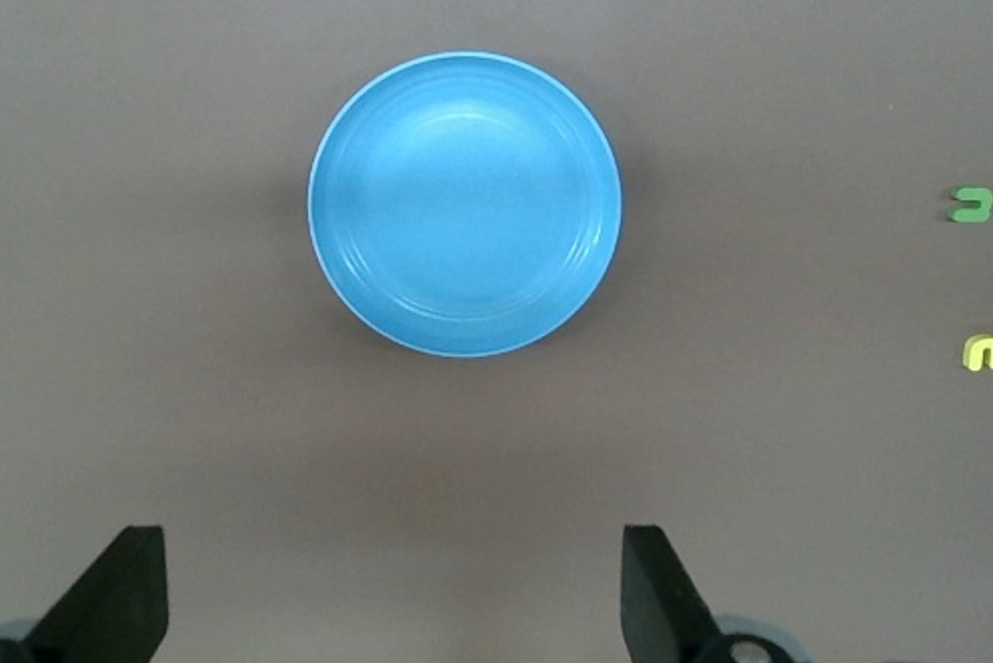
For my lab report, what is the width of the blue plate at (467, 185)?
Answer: Approximately 195 millimeters.
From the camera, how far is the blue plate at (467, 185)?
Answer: Close to 503 millimeters.
